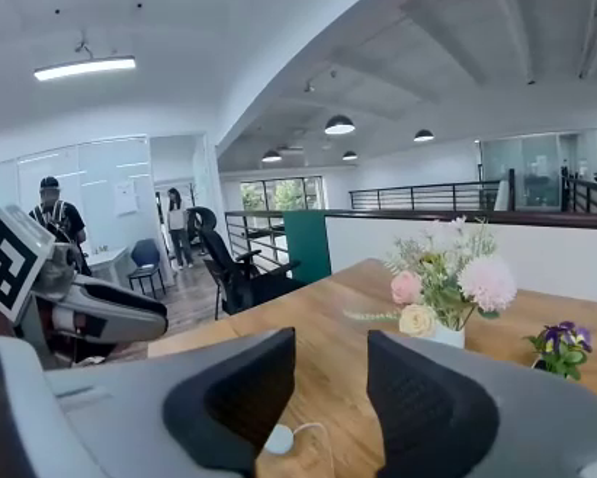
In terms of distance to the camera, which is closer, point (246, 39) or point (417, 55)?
point (246, 39)

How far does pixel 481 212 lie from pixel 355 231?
0.623 meters

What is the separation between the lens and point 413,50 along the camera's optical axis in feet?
8.545

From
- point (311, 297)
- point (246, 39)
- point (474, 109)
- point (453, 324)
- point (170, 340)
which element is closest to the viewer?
point (453, 324)

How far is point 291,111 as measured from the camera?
4546 millimetres

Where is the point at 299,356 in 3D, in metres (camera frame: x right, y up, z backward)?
(-0.002, -0.284, -0.504)

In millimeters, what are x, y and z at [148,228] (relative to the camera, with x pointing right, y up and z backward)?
(-2304, 128, -3134)

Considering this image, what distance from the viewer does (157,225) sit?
3.200 m

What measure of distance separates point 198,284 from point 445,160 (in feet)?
19.522

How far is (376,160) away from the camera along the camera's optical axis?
610.4 centimetres

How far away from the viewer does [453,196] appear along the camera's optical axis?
15.017 feet

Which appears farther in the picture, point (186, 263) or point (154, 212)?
point (186, 263)

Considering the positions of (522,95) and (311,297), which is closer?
(311,297)

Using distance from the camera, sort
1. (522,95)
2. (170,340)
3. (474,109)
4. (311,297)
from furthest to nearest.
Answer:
(474,109) > (522,95) > (311,297) > (170,340)

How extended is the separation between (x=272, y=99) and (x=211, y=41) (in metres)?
1.667

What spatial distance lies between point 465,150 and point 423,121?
4.422 feet

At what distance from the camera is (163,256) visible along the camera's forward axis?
3.222 metres

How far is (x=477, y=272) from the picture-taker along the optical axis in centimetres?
19.3

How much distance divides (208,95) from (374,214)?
354.3 centimetres

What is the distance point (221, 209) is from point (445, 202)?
17.160 ft

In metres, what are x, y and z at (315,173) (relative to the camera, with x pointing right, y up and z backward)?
(0.471, 1.861, -6.077)

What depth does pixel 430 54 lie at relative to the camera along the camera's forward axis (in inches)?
104.46

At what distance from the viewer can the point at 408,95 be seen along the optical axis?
4.052 meters
